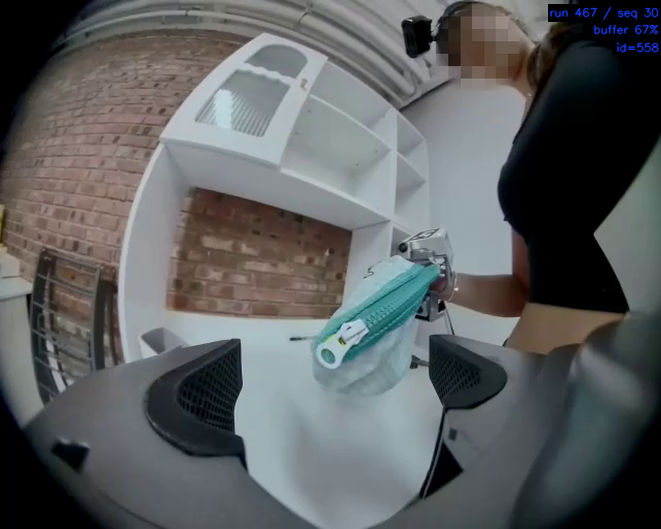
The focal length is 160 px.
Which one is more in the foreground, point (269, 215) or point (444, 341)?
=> Point (444, 341).
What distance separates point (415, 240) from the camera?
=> 25.5 centimetres.
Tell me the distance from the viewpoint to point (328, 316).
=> 78.0 centimetres.
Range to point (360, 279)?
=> 62.8 centimetres.
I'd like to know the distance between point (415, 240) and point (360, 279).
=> 38.9 centimetres.
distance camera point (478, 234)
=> 63.7 centimetres.
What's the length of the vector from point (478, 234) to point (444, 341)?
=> 89.2 centimetres.
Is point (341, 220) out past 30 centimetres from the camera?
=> Yes.
